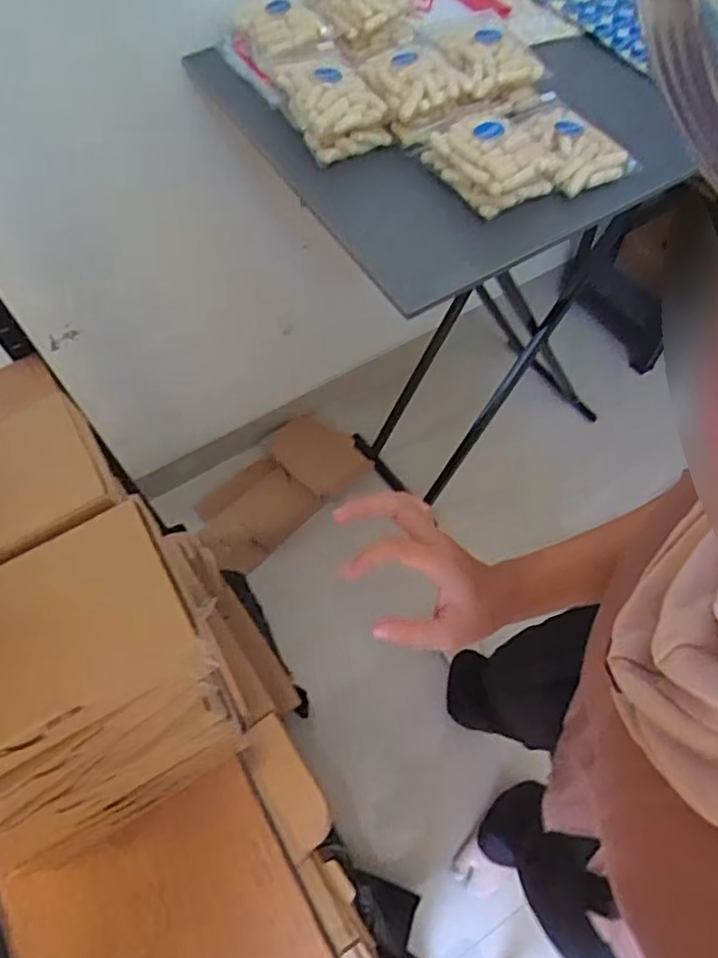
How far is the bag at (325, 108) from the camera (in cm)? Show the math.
Edge pixels: (320, 51), (355, 155)
Real size ≈ 11.5 cm
Apparent size = √((355 - 320)² + (155 - 51)²) = 110 px
Focal length ≈ 640 px
Distance = focal length · real size / apparent size = 640 · 11.5 / 110 = 66.9 cm
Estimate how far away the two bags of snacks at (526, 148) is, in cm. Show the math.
Edge pixels: (417, 151), (636, 166)
Real size ≈ 21.9 cm
Apparent size = √((636 - 417)² + (166 - 151)²) = 220 px
Distance = focal length · real size / apparent size = 640 · 21.9 / 220 = 63.7 cm
